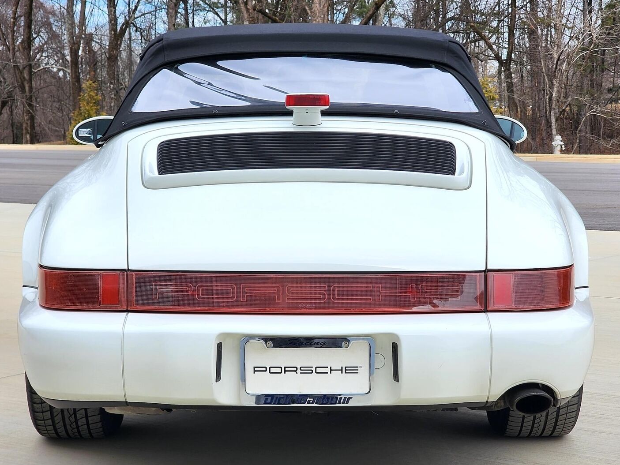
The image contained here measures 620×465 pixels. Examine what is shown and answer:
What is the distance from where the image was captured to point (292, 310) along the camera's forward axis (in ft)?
7.61

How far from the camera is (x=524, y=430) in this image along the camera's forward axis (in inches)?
125

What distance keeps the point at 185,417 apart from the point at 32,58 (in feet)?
164

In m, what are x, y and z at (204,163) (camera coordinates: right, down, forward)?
(-0.31, -0.21, 2.49)

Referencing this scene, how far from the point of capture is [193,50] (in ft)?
10.7

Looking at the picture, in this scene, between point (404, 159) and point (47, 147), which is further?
point (47, 147)

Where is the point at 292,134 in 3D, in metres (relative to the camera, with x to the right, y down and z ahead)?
(-0.05, -0.30, 2.57)

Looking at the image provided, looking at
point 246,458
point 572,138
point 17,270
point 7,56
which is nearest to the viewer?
point 246,458

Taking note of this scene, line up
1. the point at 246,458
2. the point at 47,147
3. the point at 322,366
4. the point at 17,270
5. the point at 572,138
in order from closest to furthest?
the point at 322,366
the point at 246,458
the point at 17,270
the point at 47,147
the point at 572,138

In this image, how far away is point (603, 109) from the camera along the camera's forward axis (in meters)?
35.2

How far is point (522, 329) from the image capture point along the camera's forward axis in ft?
7.71

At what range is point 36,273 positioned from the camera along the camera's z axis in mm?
2687

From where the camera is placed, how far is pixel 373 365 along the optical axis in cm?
232

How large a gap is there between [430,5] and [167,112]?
3806 cm

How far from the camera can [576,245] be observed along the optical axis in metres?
2.73

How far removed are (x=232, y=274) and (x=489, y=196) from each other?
784 mm

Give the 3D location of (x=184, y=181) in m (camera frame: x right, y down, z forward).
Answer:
(-0.37, -0.15, 2.44)

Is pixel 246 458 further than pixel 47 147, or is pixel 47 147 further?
pixel 47 147

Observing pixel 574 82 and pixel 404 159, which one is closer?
pixel 404 159

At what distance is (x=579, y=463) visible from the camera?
2.96 m

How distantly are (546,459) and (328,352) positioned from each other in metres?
1.15

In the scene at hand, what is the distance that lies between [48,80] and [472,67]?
54.0 metres

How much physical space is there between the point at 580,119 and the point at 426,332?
125 feet
